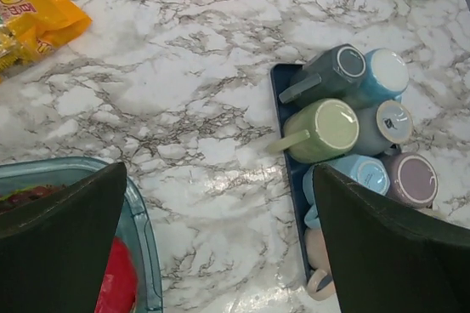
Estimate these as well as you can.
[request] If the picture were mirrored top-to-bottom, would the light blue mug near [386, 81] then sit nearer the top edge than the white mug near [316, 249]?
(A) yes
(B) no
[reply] B
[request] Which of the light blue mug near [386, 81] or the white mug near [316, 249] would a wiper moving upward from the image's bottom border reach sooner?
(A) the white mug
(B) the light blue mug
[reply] A
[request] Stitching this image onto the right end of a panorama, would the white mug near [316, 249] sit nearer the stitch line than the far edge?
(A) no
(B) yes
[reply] A
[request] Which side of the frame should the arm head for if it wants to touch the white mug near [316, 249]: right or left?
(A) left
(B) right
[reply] B
